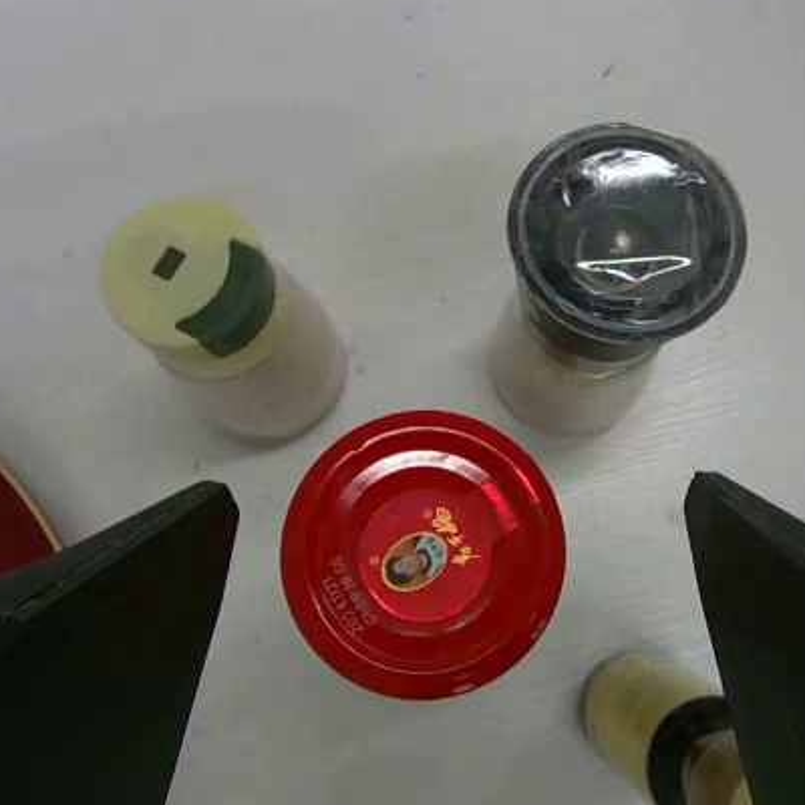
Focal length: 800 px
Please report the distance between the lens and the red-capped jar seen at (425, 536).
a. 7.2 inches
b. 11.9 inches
a.
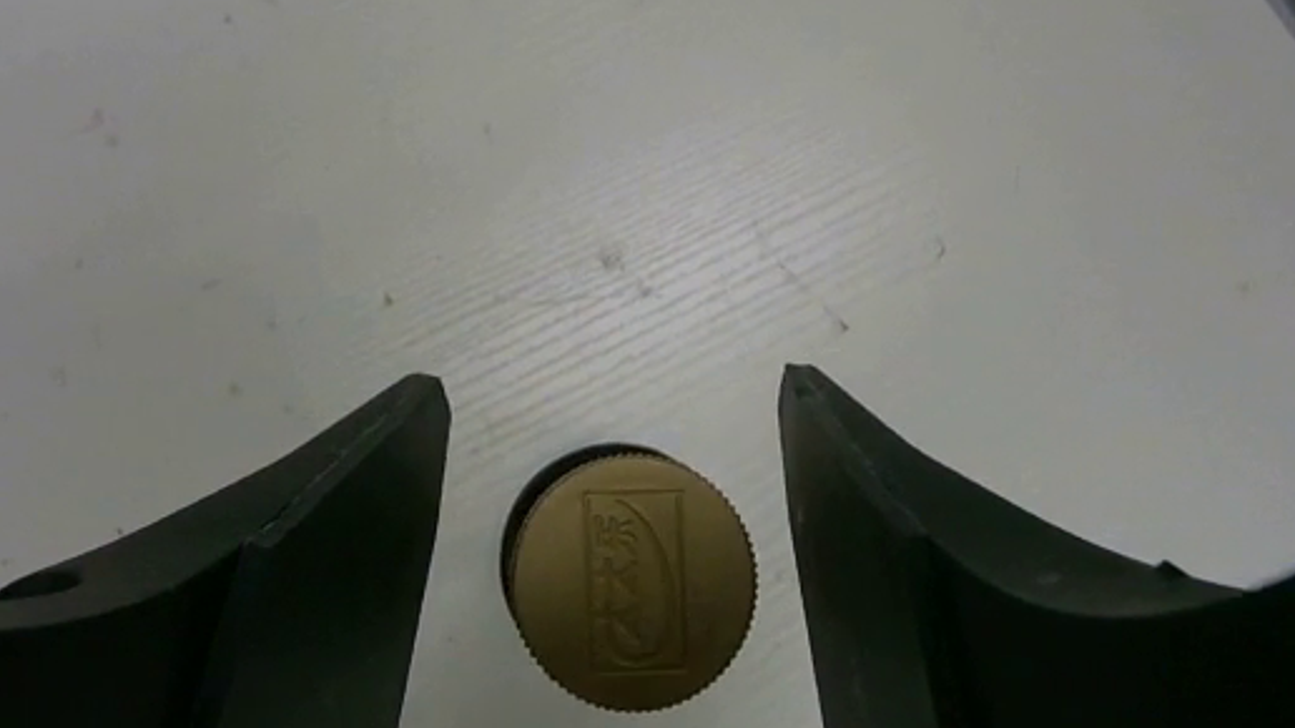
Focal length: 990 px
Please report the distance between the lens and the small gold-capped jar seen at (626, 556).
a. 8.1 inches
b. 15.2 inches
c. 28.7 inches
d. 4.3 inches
d.
